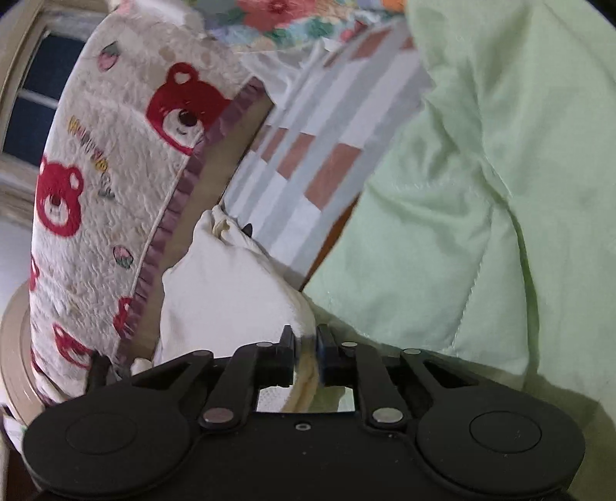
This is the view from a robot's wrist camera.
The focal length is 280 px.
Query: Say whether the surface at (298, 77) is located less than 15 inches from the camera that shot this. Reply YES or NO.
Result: NO
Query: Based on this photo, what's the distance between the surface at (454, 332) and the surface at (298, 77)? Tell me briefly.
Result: About 23.3 inches.
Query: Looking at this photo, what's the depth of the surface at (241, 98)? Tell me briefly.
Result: Roughly 24.3 inches from the viewpoint.
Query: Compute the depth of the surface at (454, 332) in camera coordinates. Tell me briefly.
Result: Maybe 4.1 inches.
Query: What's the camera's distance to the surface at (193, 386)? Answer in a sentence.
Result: Its depth is about 2.8 inches.
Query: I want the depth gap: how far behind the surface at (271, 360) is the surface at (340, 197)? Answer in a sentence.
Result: The surface at (340, 197) is 6.5 inches farther back.
